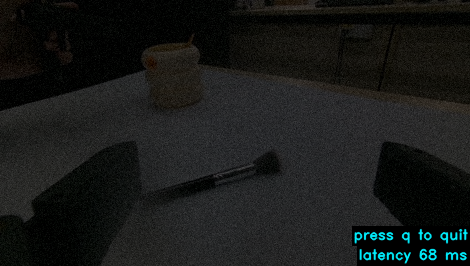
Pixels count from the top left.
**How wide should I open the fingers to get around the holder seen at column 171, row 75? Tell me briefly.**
Maybe 3.7 inches.

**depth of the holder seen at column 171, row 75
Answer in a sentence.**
It's roughly 15.9 inches from the lens.

